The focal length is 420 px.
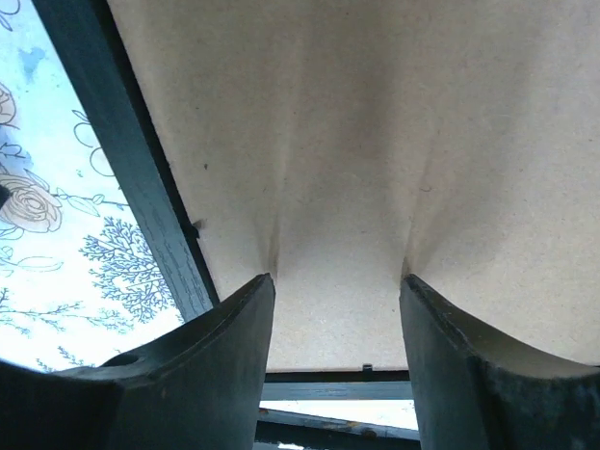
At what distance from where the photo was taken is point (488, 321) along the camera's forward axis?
0.157 metres

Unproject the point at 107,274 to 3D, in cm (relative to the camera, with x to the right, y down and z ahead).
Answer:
(-8.0, 2.1, 18.2)

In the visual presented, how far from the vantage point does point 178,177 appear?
0.459 feet

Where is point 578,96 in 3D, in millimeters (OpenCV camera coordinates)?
(74, -34, 104)

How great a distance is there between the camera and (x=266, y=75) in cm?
11.5

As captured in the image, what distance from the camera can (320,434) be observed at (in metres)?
0.244

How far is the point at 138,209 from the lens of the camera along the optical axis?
0.487 feet

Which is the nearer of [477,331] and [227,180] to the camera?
[477,331]

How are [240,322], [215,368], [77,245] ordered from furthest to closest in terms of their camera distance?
[77,245] → [240,322] → [215,368]

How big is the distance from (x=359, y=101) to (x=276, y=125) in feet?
0.082

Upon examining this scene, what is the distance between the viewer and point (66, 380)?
4.3 centimetres

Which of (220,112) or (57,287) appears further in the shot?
(57,287)

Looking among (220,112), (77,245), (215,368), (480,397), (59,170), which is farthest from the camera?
(77,245)

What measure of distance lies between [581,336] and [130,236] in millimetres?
182

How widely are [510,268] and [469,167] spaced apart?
0.045 metres

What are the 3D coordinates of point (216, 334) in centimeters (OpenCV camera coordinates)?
(-1.8, 2.4, 9.1)

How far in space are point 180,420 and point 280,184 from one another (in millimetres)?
82

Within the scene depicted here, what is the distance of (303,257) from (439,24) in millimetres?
86

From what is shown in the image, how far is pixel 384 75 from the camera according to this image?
0.360ft

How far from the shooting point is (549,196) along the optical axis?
0.122 metres

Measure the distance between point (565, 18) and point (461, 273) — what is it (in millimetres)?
84

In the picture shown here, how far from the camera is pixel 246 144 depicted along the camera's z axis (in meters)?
0.128

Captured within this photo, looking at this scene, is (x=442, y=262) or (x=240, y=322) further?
(x=442, y=262)
